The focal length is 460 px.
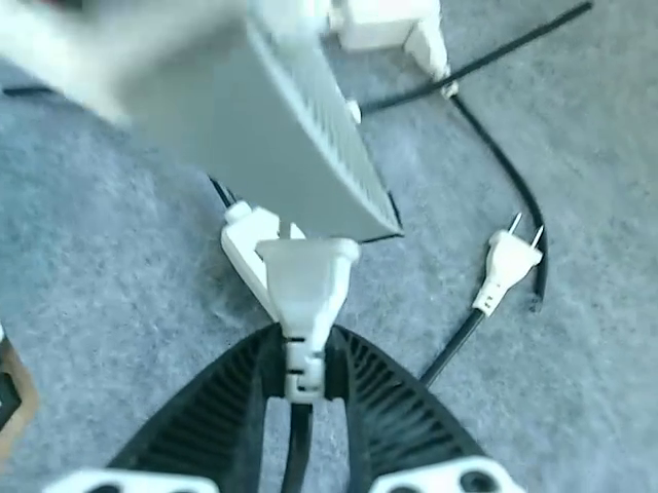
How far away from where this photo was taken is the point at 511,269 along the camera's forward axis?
218 mm

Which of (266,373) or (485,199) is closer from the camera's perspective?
(266,373)

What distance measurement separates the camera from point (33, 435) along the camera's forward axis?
17.6cm

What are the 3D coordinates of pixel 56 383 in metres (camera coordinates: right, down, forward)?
(-0.111, 0.054, 0.182)

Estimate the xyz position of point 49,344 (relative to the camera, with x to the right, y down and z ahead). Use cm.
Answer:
(-11.6, 3.9, 18.6)

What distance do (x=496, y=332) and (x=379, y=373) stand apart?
130 mm

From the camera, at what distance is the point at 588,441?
20.9 cm

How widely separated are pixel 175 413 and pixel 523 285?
0.18 m

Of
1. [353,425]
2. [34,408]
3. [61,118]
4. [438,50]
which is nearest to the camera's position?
[353,425]

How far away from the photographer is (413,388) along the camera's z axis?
0.10 meters

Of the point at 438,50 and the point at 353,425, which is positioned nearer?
the point at 353,425

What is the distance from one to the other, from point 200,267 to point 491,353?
0.451ft

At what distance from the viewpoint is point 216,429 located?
87 millimetres

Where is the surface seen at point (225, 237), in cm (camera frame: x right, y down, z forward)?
(-4.8, -0.4, 19.3)

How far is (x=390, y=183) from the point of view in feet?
0.76

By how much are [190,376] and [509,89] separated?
222 millimetres

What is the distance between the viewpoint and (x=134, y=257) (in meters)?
0.20

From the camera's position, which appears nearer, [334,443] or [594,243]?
[334,443]

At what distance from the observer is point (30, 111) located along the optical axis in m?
0.21

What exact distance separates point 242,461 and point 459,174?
19.1 centimetres

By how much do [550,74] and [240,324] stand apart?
222mm

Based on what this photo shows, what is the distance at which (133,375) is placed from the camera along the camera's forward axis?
18.8 cm

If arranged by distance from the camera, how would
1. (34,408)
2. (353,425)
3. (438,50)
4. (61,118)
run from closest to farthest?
(353,425), (34,408), (61,118), (438,50)
